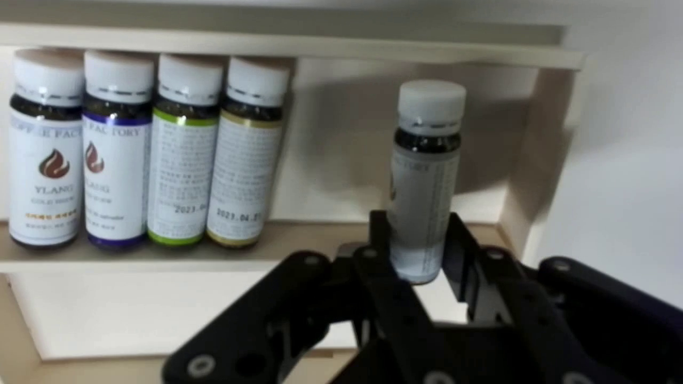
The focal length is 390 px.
### Measure the white-capped bottle located at [426, 176] to pixel [371, 166], straight line.
43 mm

### camera to pixel [32, 228] distance pls
160 mm

### From the camera, how far is the white-capped bottle located at [426, 176]?
138 mm

### Any idea how far pixel [22, 253] is from pixel [412, 179]?
166 mm

